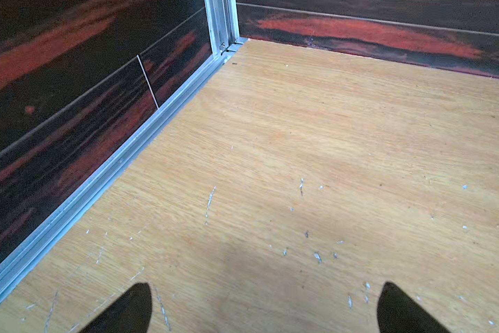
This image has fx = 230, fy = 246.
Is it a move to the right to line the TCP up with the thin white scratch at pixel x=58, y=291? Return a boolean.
false
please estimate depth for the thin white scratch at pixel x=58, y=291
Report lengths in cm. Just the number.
17.0
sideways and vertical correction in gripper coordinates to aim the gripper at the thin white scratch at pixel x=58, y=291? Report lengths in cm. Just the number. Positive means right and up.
[-14.7, -6.7]
